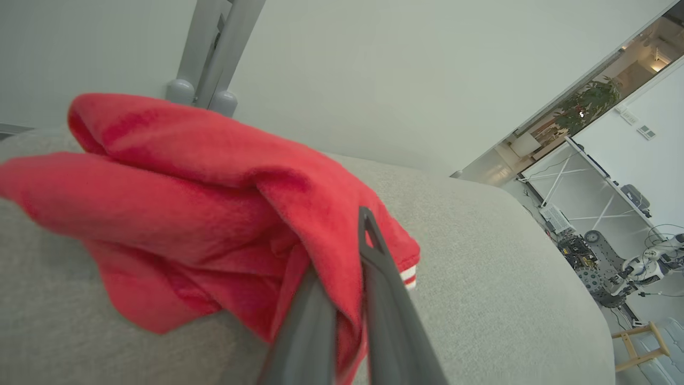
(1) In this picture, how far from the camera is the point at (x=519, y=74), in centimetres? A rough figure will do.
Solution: It's 71 centimetres away.
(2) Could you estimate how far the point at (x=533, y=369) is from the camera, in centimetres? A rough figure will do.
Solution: The point at (x=533, y=369) sits about 28 centimetres away.
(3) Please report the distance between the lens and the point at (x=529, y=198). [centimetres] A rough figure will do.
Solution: 317 centimetres.
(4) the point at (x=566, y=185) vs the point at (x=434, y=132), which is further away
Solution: Farther: the point at (x=566, y=185)
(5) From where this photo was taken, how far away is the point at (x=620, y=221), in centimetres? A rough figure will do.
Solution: That's 243 centimetres.
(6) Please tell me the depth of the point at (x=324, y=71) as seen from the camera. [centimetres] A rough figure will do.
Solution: I'd say 49 centimetres.
